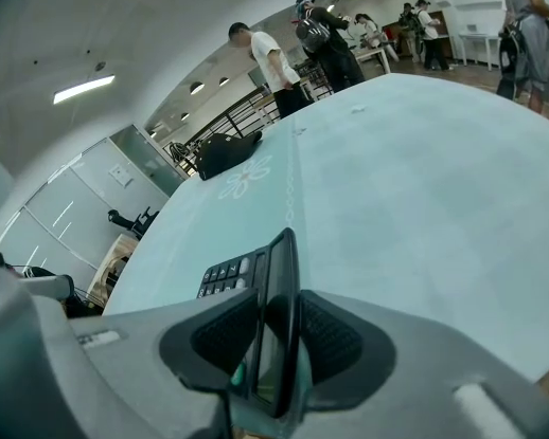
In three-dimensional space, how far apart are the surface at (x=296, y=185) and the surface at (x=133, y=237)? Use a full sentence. Measured in 3D, the distance from the surface at (x=296, y=185) to the surface at (x=133, y=237) is 3529 millimetres.
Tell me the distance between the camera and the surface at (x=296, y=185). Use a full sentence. The camera is separated from the surface at (x=296, y=185) by 242 millimetres.
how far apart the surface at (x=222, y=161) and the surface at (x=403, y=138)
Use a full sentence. The straight-line distance between the surface at (x=222, y=161) and the surface at (x=403, y=138) is 464 millimetres.
